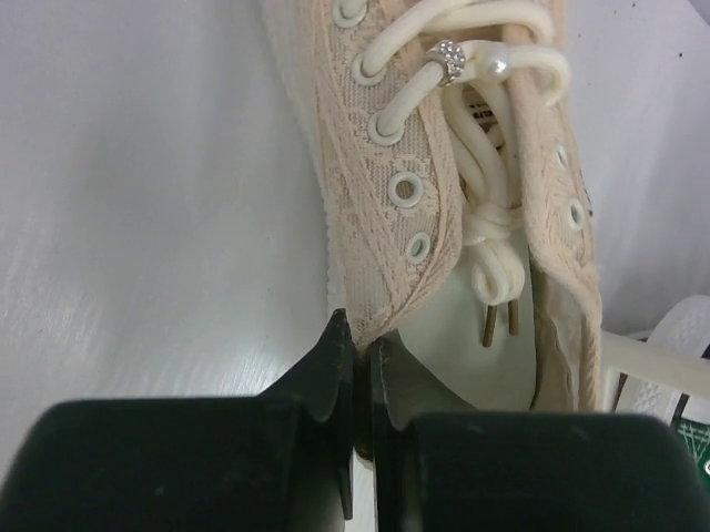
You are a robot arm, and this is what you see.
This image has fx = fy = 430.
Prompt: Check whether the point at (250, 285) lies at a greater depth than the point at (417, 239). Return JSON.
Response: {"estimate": true}

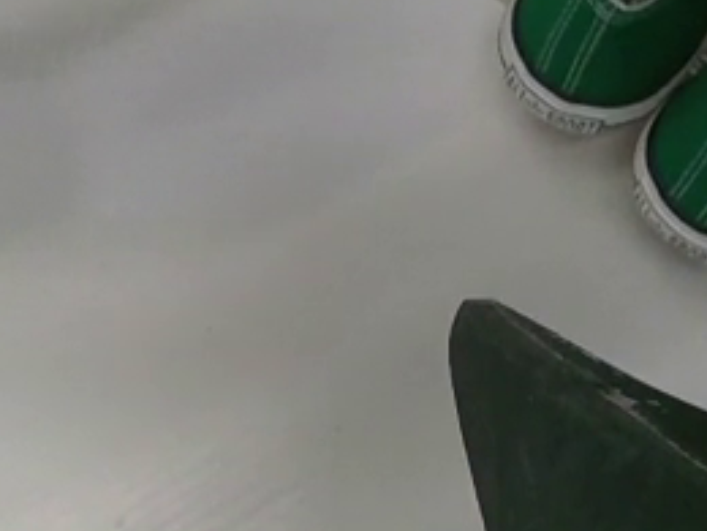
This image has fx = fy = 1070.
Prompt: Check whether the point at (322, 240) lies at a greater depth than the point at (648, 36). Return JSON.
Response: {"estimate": true}

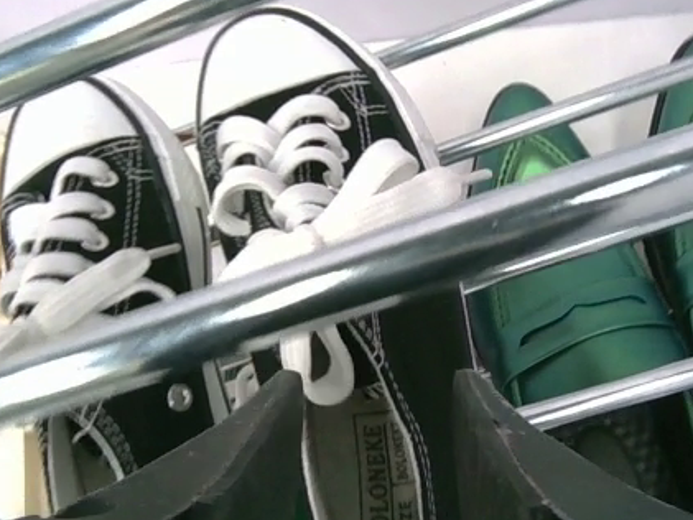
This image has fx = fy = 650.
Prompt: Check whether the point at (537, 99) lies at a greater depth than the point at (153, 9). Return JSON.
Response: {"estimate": true}

